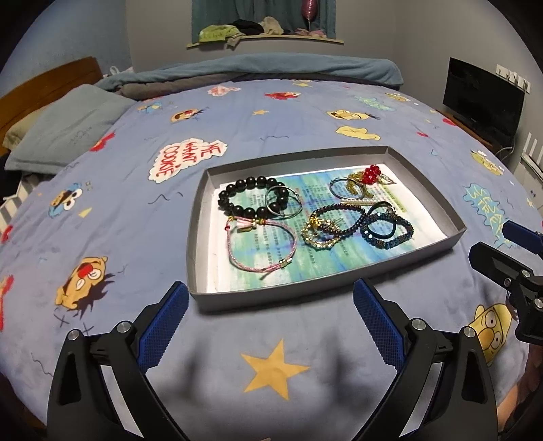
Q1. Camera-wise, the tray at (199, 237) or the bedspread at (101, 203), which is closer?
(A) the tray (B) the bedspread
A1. A

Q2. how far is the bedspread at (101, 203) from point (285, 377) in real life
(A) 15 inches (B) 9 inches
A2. A

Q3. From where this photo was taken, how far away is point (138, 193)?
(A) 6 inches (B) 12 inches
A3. B

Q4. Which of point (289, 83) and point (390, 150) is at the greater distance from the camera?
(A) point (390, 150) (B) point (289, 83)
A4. B

